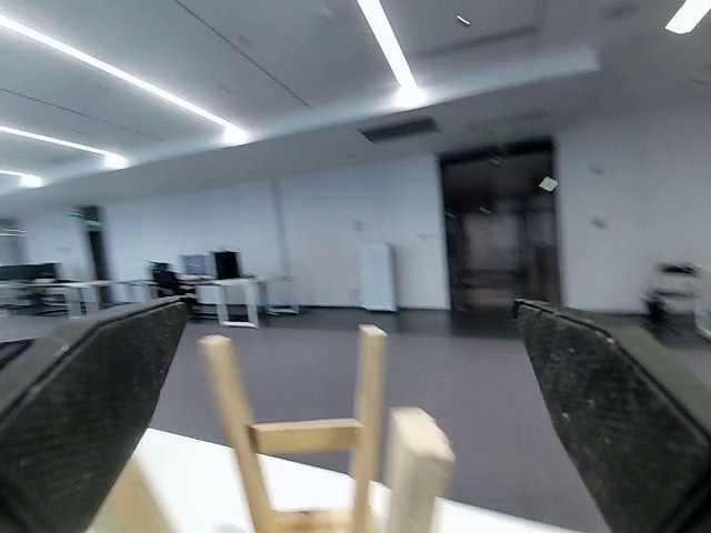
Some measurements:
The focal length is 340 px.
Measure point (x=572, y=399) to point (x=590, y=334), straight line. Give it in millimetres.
~16 mm
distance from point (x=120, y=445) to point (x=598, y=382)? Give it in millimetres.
~96 mm
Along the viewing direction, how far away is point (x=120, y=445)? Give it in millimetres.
~69 mm
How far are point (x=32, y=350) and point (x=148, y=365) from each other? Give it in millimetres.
~22 mm
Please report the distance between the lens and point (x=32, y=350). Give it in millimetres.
~59 mm
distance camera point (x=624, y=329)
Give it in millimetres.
~65 mm
